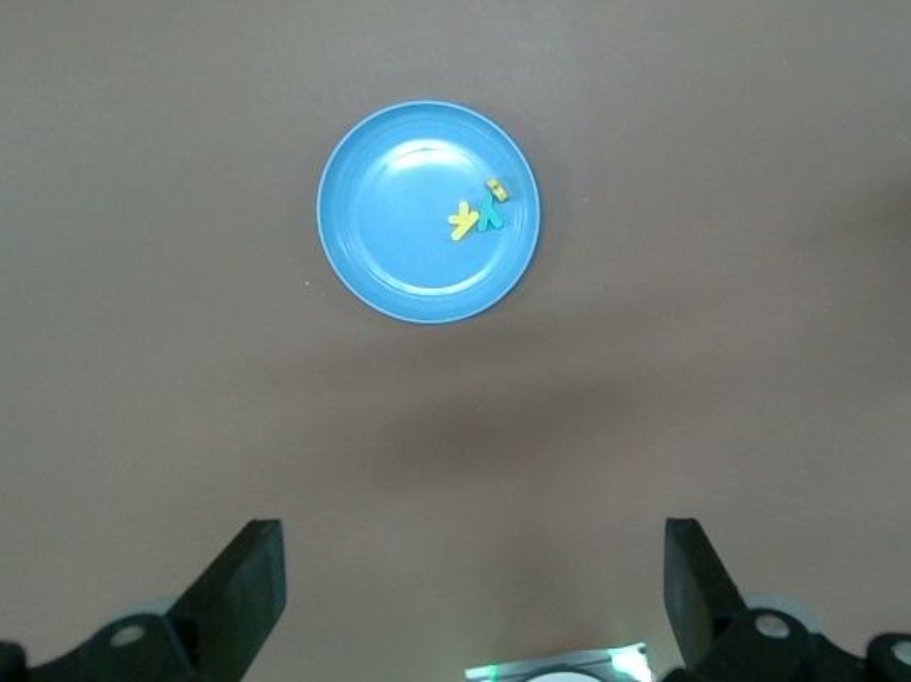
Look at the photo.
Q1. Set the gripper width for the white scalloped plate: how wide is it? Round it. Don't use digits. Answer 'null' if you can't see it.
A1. null

